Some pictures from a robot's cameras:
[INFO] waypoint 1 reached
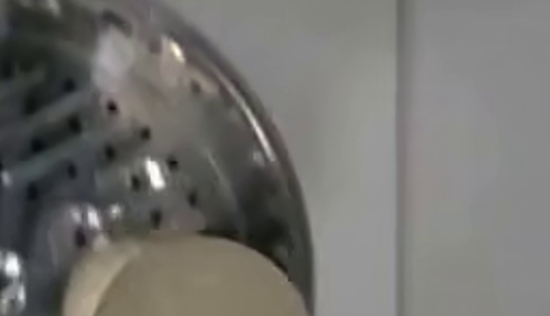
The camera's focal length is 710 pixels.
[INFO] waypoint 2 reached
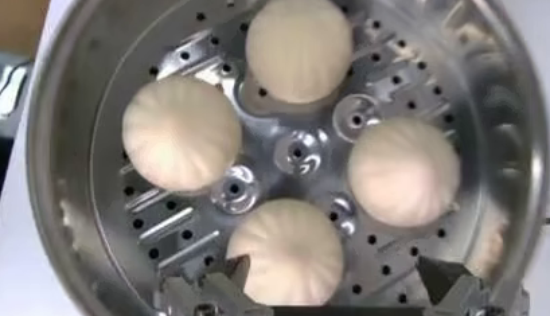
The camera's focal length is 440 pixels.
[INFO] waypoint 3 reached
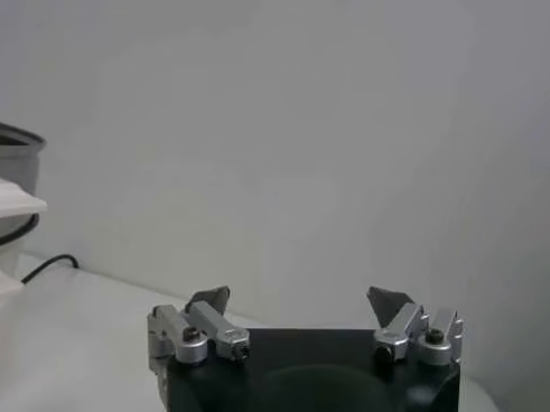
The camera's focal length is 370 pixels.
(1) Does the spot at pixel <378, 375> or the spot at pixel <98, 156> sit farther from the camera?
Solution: the spot at pixel <98, 156>
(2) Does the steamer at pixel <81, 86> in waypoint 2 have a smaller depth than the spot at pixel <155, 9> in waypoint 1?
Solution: yes
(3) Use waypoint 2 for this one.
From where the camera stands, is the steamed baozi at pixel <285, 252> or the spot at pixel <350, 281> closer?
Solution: the steamed baozi at pixel <285, 252>
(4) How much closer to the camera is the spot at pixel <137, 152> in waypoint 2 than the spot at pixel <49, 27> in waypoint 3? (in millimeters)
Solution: 275 millimeters
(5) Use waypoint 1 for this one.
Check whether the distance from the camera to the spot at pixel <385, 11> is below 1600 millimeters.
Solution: yes
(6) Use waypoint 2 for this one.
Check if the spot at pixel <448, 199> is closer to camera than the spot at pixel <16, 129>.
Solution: yes
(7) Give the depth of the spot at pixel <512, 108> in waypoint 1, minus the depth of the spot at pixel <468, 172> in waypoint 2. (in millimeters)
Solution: 210 millimeters
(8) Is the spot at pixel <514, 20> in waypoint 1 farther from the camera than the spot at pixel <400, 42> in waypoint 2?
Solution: yes
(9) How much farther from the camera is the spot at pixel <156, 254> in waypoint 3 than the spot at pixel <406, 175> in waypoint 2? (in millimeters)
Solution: 287 millimeters
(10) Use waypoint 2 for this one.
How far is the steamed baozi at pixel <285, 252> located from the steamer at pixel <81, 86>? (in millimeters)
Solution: 166 millimeters
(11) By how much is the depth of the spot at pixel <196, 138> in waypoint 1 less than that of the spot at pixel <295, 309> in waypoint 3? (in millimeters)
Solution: 165 millimeters
